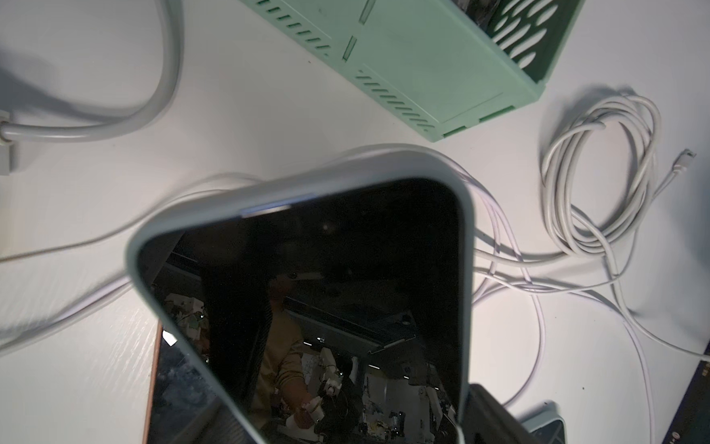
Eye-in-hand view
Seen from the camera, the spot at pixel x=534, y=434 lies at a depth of 24.9 cm.
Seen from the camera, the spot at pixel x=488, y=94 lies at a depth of 13.3 cm.
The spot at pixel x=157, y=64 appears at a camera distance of 15.5 cm.
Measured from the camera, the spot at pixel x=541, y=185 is 23.7 cm away.
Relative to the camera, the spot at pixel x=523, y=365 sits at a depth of 25.1 cm.
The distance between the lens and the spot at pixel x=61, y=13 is 14.2 cm.
